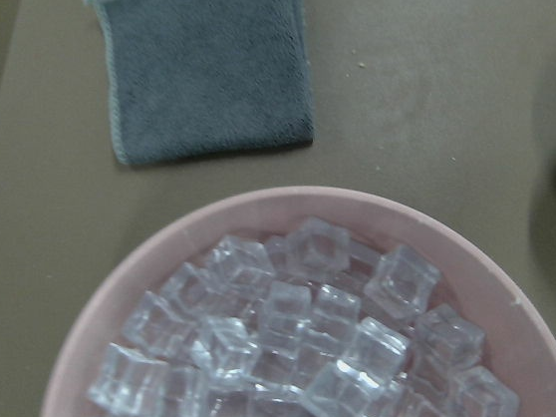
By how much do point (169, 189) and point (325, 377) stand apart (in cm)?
14.8

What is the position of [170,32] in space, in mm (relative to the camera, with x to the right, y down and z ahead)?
(-69, -113, 298)

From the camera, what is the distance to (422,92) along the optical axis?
0.961 feet

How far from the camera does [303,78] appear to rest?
11.03 inches

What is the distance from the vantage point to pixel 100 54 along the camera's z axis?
30.8 cm

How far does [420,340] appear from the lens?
213 mm

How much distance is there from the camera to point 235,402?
21.3cm

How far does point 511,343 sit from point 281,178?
15.7cm

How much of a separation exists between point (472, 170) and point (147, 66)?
0.700 feet

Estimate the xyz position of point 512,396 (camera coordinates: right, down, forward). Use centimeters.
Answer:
(9.9, 7.9, 19.1)

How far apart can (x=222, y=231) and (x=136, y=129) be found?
0.383 feet

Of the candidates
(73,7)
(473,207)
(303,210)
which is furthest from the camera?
(73,7)

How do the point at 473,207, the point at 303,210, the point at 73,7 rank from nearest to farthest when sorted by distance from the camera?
the point at 303,210
the point at 473,207
the point at 73,7

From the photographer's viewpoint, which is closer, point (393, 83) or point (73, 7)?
point (393, 83)

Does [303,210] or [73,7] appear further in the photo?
[73,7]

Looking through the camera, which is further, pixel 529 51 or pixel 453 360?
pixel 529 51

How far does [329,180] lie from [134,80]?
138mm

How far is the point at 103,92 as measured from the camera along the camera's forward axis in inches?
11.94

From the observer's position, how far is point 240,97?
0.942ft

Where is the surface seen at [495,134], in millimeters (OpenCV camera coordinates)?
(136, -46, 285)

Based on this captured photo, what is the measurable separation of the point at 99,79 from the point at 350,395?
0.808ft

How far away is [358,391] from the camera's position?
0.217 meters

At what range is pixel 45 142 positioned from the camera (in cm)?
29.9
